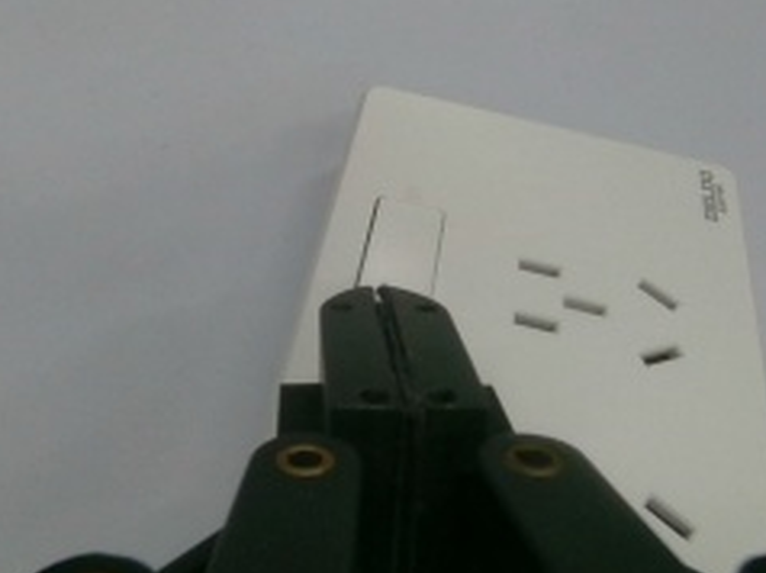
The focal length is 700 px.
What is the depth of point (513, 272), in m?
0.132
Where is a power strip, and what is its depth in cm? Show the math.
Pixel: (564, 230)
Opposite edges: (319, 255), (763, 386)
Span in pixels = sqrt((763 - 319)^2 + (386 - 255)^2) = 463 px
True span ≈ 8.4 cm
Depth = focal length * true span / span in pixels = 700 * 8.4 / 463 = 12.7 cm
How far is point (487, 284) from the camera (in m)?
0.130
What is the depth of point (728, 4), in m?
0.231
